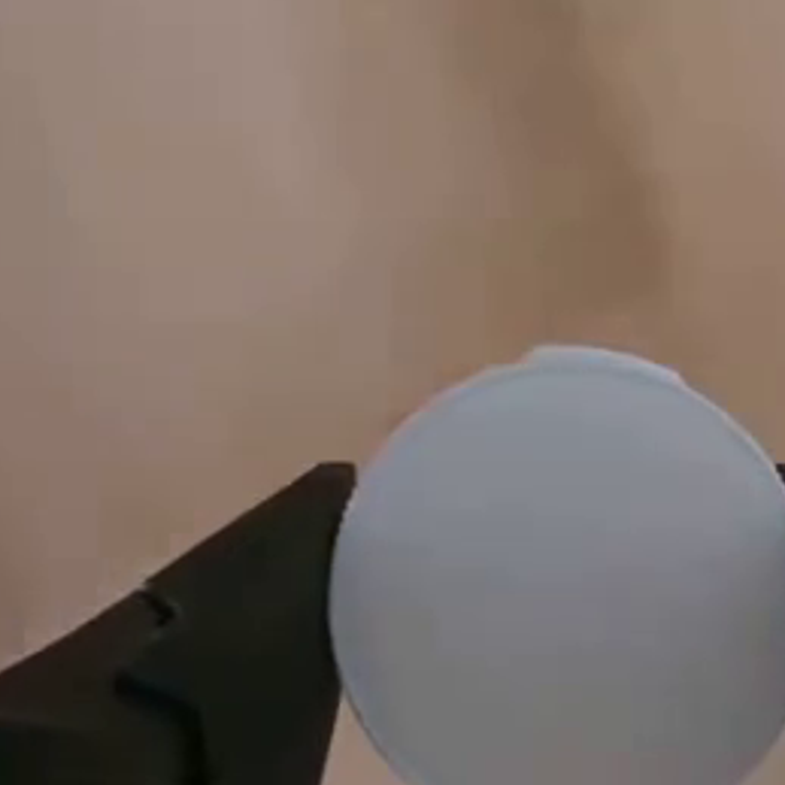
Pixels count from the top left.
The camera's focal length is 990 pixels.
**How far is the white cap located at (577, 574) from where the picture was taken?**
Close to 90 millimetres.

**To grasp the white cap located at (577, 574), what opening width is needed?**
45 millimetres, roughly.

